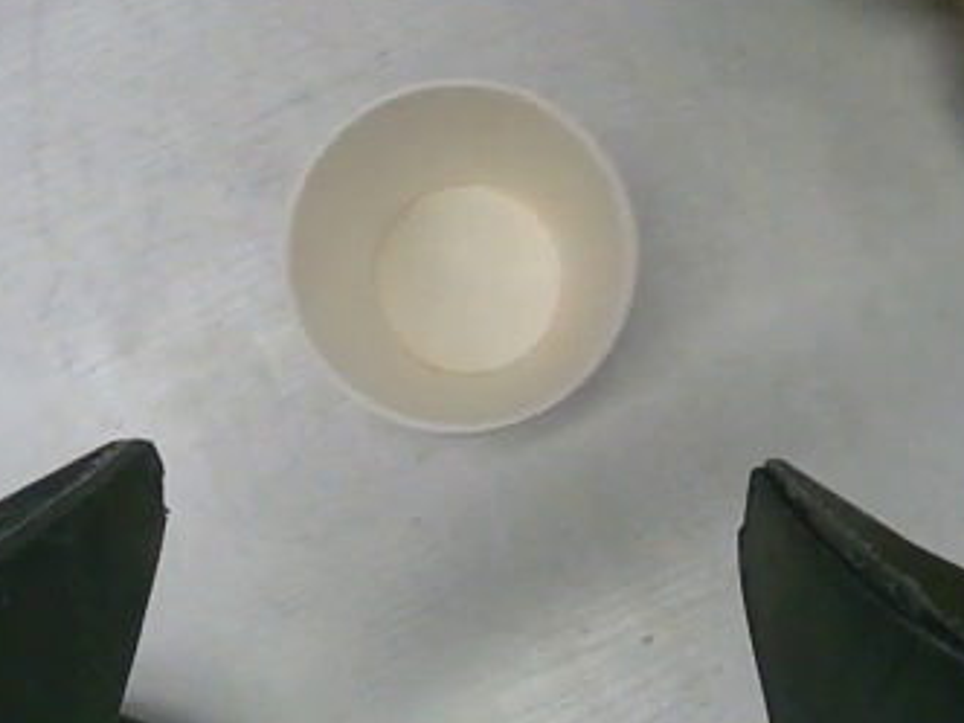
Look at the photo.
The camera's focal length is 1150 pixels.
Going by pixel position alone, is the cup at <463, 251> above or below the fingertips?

above

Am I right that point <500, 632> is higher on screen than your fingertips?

no

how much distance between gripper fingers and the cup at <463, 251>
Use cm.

approximately 22.7 centimetres

